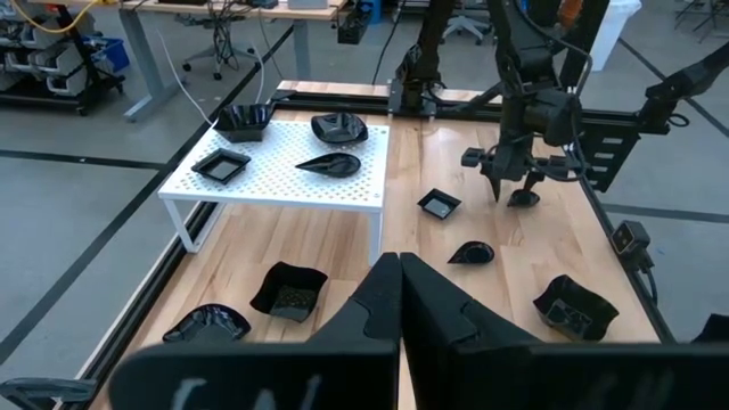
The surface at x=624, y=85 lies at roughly 299 centimetres from the camera.
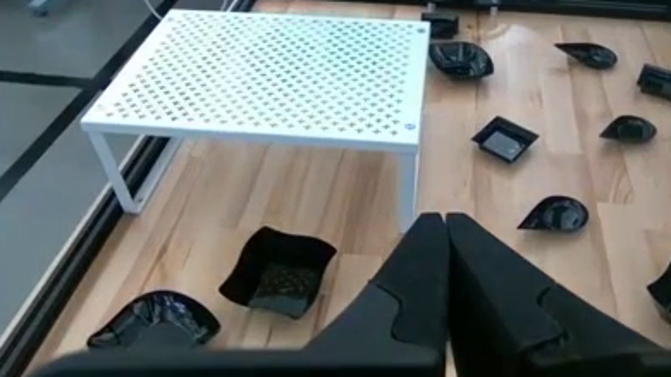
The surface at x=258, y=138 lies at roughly 53 centimetres from the camera.
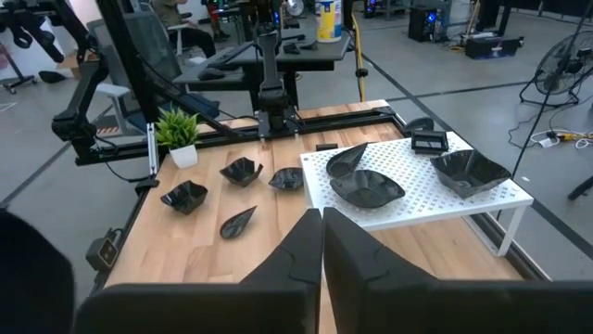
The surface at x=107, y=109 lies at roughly 328 centimetres from the camera.
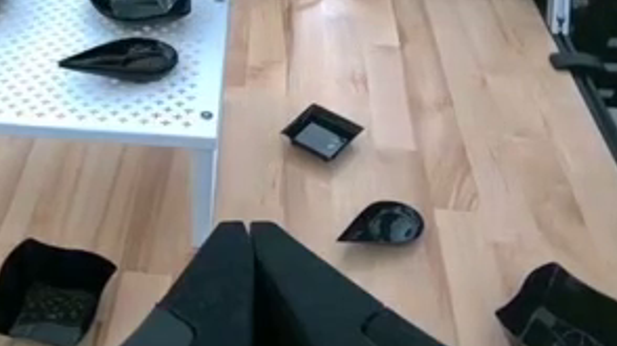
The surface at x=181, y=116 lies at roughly 50 centimetres from the camera.
